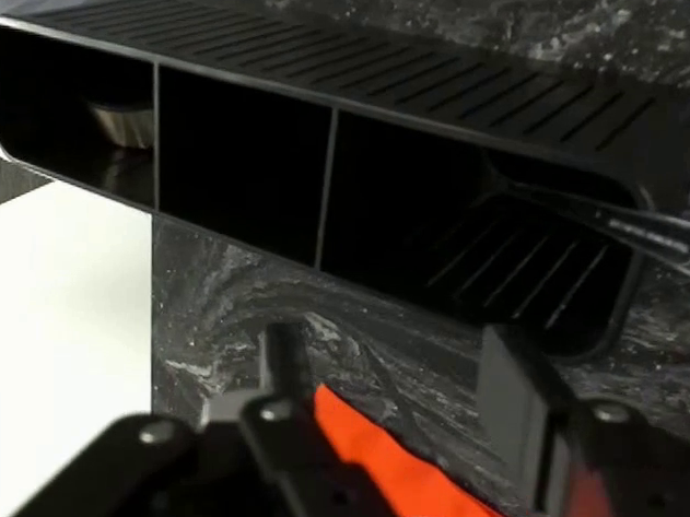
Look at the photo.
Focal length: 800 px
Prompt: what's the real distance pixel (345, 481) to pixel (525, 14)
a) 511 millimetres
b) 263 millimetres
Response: b

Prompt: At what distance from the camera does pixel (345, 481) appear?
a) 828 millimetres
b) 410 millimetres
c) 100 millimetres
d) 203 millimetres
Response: c

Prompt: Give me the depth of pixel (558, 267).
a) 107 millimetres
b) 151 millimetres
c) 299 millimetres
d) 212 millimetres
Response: c

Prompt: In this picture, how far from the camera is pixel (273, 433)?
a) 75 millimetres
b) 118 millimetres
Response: b

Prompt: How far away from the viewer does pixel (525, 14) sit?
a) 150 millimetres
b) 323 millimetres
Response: b

